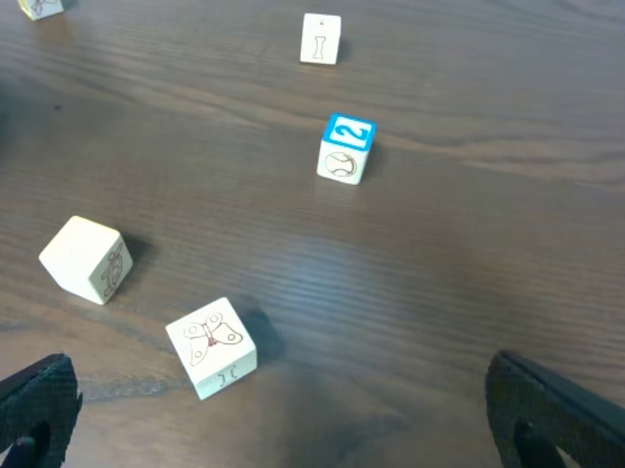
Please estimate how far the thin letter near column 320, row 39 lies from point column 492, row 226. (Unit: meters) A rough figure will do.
0.20 meters
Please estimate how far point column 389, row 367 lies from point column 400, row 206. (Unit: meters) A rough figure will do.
0.11 meters
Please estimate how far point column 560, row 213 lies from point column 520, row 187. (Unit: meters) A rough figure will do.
0.03 meters
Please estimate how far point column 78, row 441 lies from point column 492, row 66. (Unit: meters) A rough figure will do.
0.40 meters
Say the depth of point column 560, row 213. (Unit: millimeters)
283 millimeters
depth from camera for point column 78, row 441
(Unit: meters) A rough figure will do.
0.18 meters
